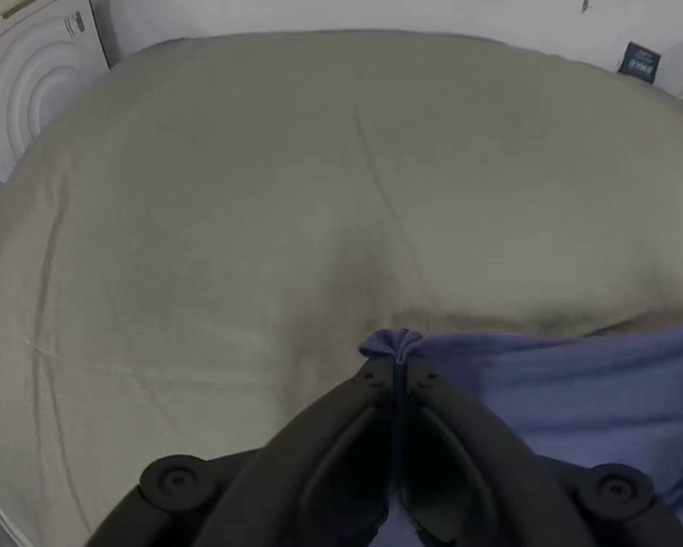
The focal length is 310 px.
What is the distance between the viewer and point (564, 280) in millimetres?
234

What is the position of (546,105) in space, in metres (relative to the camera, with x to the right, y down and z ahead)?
(0.354, -0.290, 0.405)

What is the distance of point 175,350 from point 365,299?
0.537 feet

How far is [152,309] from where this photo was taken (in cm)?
25.3

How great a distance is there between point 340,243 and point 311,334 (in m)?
0.08

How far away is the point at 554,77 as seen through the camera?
0.48 metres

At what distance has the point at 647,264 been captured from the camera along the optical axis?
22.9 centimetres

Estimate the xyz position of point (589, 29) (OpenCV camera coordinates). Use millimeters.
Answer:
(723, -726, 517)

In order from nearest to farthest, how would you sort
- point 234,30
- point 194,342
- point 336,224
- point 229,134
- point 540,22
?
point 194,342 → point 336,224 → point 229,134 → point 540,22 → point 234,30

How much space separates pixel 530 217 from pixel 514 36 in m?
0.78

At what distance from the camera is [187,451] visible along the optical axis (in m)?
0.20

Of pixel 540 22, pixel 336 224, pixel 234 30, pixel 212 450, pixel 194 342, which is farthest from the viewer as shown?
pixel 234 30

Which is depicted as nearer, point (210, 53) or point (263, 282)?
point (263, 282)

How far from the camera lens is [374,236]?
0.28 metres

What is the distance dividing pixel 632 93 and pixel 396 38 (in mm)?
689

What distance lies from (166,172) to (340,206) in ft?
0.78

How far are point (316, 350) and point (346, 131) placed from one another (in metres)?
0.27

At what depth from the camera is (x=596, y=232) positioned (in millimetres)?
257

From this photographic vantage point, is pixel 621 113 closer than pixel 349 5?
Yes

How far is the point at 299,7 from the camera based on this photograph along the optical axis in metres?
0.67

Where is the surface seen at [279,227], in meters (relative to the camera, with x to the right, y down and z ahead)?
(-0.059, -0.041, 0.288)

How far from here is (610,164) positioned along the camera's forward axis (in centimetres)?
31.6

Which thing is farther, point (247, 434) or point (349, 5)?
point (349, 5)
